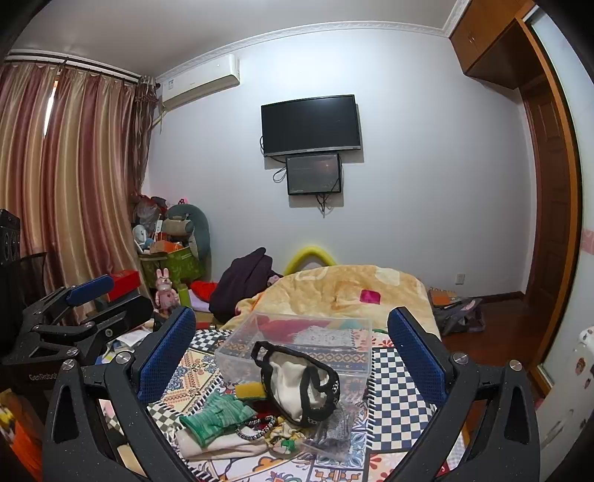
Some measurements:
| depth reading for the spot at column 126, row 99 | 150 centimetres |
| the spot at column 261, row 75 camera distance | 156 centimetres |
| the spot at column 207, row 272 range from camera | 208 centimetres |
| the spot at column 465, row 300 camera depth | 124 centimetres |
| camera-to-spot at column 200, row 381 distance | 37 centimetres |
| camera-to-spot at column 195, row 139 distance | 183 centimetres |
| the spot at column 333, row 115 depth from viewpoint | 146 centimetres |
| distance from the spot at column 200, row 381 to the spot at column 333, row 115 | 171 centimetres |
